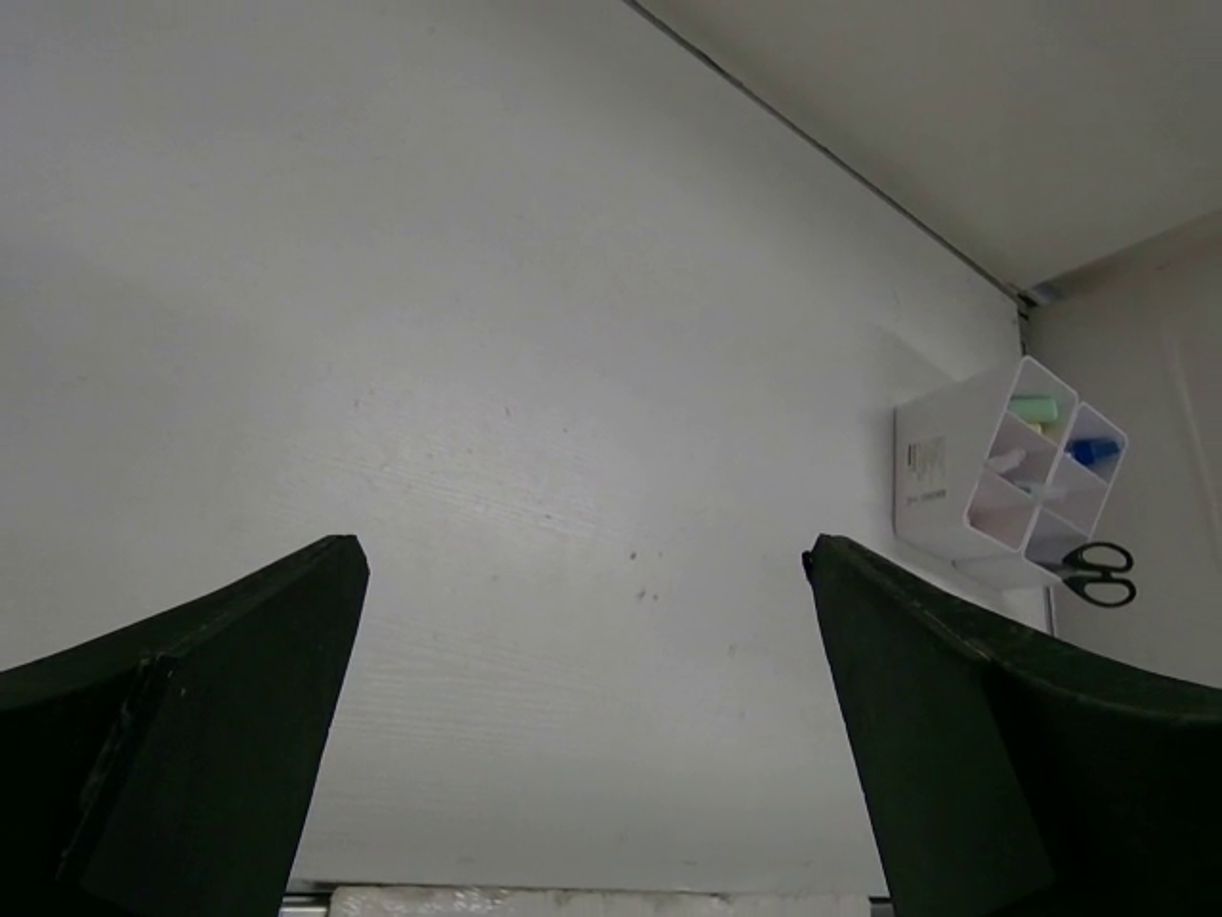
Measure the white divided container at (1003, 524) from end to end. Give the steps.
Actual span ≈ 22.5 cm
Edges: (898, 411), (1096, 518)
Span in pixels = √((1096 − 898)² + (518 − 411)²) = 225 px
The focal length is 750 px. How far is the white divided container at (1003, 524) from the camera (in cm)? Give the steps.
Depth = focal length × actual span / span in pixels = 750 × 22.5 / 225 = 75.0 cm
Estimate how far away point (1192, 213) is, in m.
0.83
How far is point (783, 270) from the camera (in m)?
0.70
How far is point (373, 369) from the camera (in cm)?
43.9
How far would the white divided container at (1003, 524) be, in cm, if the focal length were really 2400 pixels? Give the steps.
Depth = focal length × actual span / span in pixels = 2400 × 22.5 / 225 = 240.0 cm
